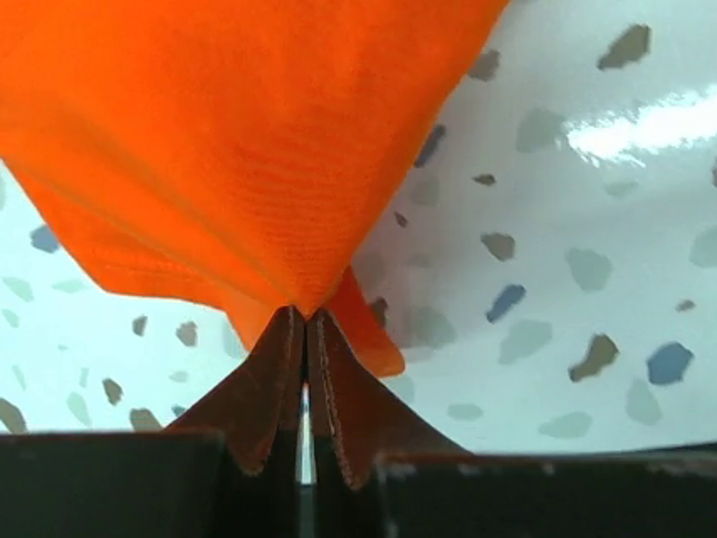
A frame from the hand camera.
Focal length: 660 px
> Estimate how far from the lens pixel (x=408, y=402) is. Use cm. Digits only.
24.3
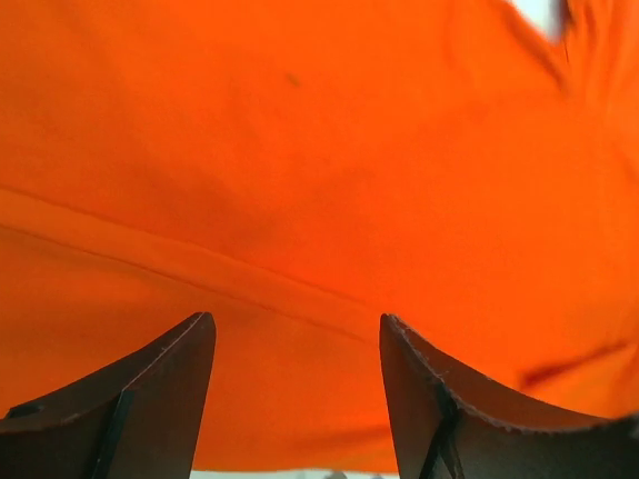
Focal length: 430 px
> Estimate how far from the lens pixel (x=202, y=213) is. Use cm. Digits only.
22.2
